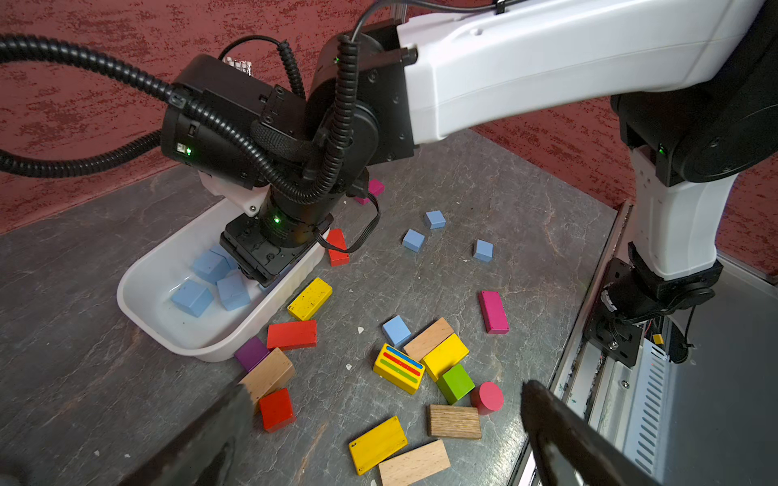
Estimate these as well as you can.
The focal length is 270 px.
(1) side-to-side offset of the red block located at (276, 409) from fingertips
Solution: From here, 0.116 m left.
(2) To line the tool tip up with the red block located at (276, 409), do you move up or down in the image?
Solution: Move down in the image.
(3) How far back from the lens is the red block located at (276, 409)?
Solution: Somewhere near 0.291 m.
